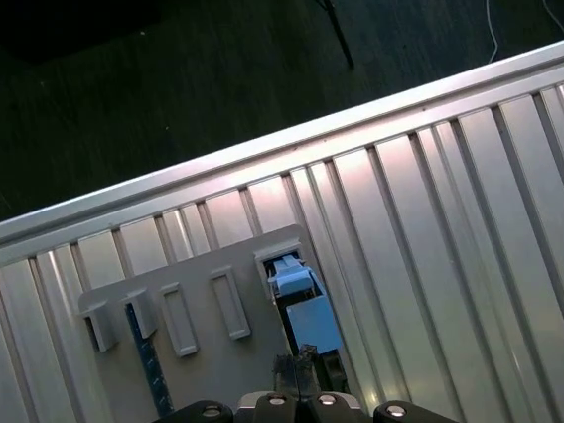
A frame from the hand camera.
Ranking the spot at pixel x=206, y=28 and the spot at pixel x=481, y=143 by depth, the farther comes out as the spot at pixel x=206, y=28.
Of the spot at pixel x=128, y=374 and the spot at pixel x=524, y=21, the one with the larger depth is the spot at pixel x=524, y=21.
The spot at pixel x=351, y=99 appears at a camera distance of 1178 mm.
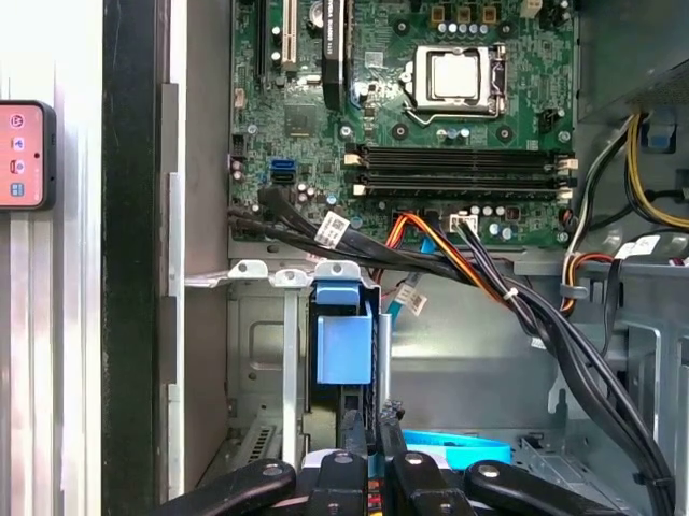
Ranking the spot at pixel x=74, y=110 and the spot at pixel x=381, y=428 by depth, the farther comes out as the spot at pixel x=74, y=110.
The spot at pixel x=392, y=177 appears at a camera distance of 293 mm.
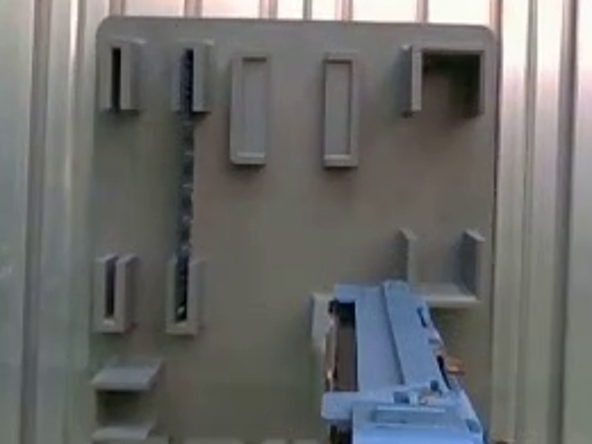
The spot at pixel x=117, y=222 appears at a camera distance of 472 mm.
